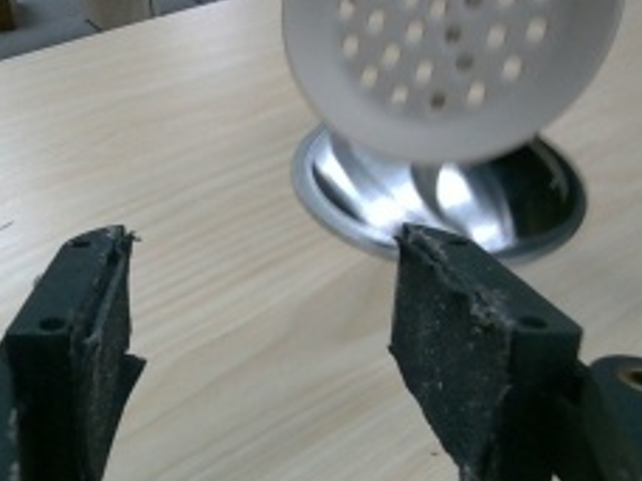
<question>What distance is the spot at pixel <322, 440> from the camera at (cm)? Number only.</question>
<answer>21.5</answer>
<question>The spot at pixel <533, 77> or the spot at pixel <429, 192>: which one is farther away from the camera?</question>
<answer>spot at pixel <429, 192></answer>
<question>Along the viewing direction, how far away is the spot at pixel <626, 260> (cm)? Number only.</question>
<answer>29.9</answer>
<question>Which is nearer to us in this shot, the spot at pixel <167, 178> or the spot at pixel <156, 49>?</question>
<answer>spot at pixel <167, 178></answer>
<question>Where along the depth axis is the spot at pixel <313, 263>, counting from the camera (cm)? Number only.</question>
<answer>28.2</answer>
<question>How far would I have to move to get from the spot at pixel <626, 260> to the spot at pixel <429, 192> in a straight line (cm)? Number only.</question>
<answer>9.0</answer>
